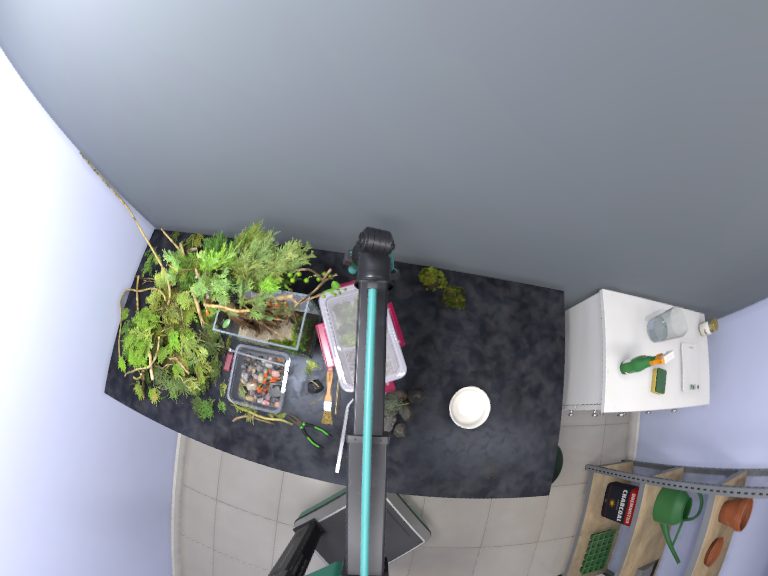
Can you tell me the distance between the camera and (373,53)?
37.0cm

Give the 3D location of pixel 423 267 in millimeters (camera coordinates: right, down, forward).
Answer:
(136, -71, 1035)

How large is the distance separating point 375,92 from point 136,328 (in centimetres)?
117.7

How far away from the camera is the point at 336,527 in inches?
44.16

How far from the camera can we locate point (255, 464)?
1.425m

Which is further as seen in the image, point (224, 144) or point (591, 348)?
point (591, 348)

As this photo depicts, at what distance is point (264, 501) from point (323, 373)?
1175 mm

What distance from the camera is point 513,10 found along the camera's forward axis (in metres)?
0.257

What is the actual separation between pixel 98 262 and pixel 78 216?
0.206m

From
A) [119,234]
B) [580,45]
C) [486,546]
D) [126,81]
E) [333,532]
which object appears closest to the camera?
[580,45]

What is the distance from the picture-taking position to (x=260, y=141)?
0.585 m

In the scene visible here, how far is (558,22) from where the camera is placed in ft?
0.818

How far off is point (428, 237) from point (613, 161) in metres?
0.553

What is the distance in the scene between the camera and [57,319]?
23.56 inches

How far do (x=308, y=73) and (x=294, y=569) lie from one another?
1383 millimetres

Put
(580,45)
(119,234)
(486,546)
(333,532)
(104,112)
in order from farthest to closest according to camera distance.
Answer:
(486,546) > (333,532) > (119,234) > (104,112) > (580,45)

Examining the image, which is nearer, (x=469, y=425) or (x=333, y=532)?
(x=469, y=425)

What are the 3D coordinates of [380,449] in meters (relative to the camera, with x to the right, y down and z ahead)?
(-0.006, 0.297, 0.502)

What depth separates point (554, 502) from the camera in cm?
135.0

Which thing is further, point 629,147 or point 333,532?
point 333,532

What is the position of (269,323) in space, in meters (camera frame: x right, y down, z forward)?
(-0.359, 0.111, 0.898)

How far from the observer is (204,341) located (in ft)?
2.856

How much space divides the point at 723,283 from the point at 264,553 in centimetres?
268.9
